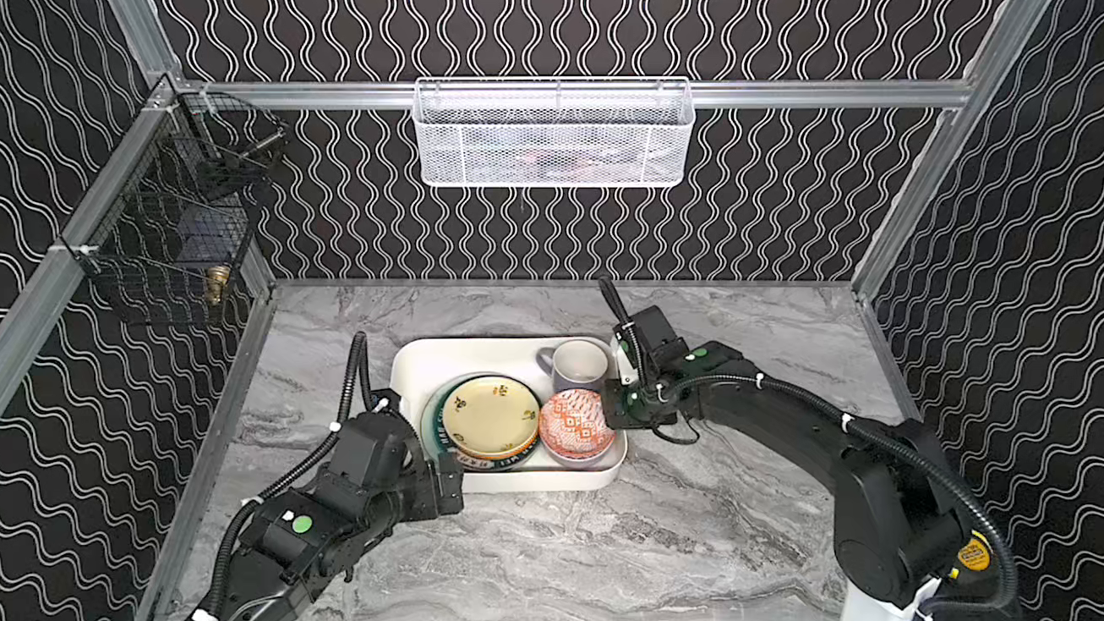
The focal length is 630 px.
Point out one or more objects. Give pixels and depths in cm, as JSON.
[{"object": "black wire basket", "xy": [168, 244], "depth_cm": 95.6}]
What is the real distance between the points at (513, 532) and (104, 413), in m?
0.563
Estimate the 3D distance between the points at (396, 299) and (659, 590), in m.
0.692
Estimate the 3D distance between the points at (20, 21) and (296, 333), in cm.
59.2
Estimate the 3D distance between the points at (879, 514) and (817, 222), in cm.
80.8
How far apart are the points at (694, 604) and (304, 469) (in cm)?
56.3
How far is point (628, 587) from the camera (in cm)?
87.1
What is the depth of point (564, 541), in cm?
91.0
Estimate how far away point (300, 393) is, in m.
1.071
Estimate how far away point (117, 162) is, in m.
0.816
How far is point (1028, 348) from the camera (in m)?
0.842
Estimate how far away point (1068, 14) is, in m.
0.801
